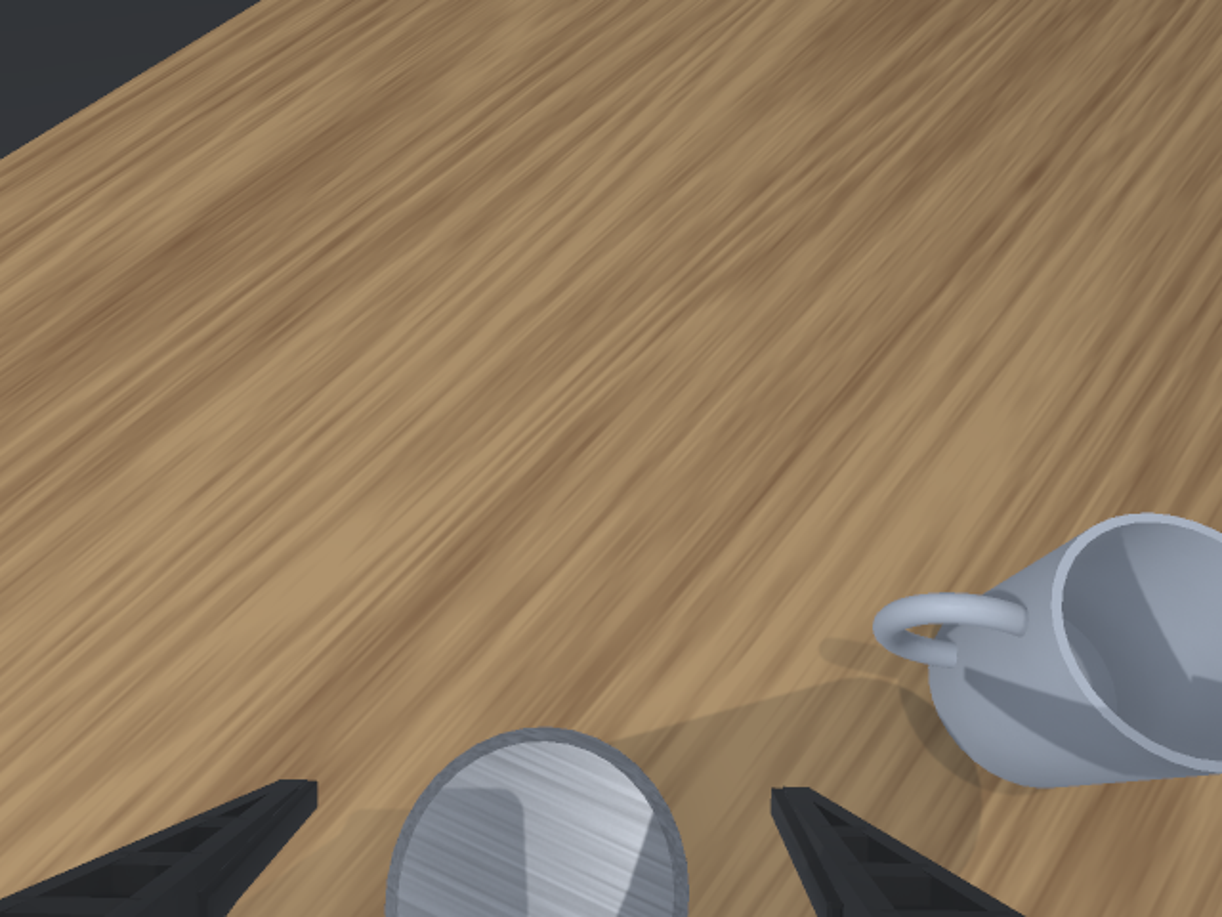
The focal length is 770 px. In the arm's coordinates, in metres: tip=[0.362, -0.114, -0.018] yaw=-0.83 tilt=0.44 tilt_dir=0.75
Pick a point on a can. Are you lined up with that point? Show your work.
Can: at (539, 835)
Where the gripper would land: (568, 806)
Error right in the picture ≈ -0.007 m
Error up in the picture ≈ -0.007 m
Picture right, in the arm's axes = (cos(yaw), sin(yaw)) = (cos(-0.83), sin(-0.83)) = (0.675, -0.738)
Picture up, in the arm's axes = (-sin(yaw), cos(yaw)) = (0.738, 0.675)
Move = error right × picture right + error up × picture up = -0.007 × (0.675, -0.738) + (-0.007) × (0.738, 0.675) = (-0.010, 0.000) m
Goal = tip + move = (0.362, -0.114) + (-0.010, 0.000) = (0.352, -0.114) m
Length of the move = √((-0.010)² + 0.000²) = 0.010 m
Lined up (within 0.02 m)? 0.010 < 0.02, so yes
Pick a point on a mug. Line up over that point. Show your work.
Mug: at (1117, 639)
Where the gripper would land: (568, 806)
Error right in the picture ≈ 0.207 m
Error up in the picture ≈ 0.064 m
Picture right, in the arm's axes = (cos(yaw), sin(yaw)) = (cos(-0.83), sin(-0.83)) = (0.675, -0.738)
Picture up, in the arm's axes = (-sin(yaw), cos(yaw)) = (0.738, 0.675)
Move = error right × picture right + error up × picture up = 0.207 × (0.675, -0.738) + 0.064 × (0.738, 0.675) = (0.187, -0.110) m
Goal = tip + move = (0.362, -0.114) + (0.187, -0.110) = (0.549, -0.224) m
Length of the move = √(0.187² + (-0.110)²) = 0.217 m
Lined up before moving (within 0.02 m)? 0.217 ≥ 0.02, so no
